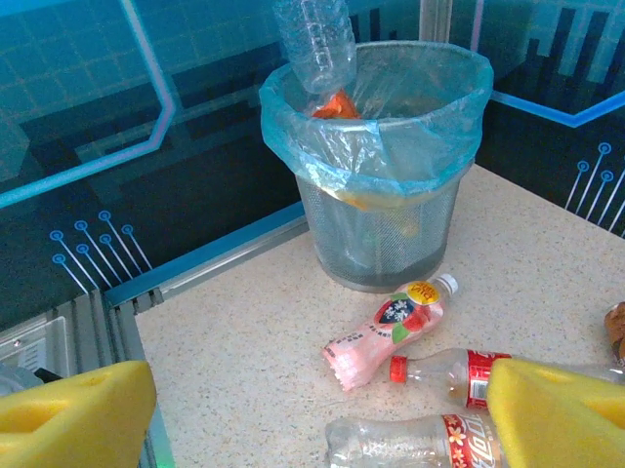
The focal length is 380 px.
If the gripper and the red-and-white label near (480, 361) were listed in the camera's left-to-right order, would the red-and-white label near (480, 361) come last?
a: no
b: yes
b
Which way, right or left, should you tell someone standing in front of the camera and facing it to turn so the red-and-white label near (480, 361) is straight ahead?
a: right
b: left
b
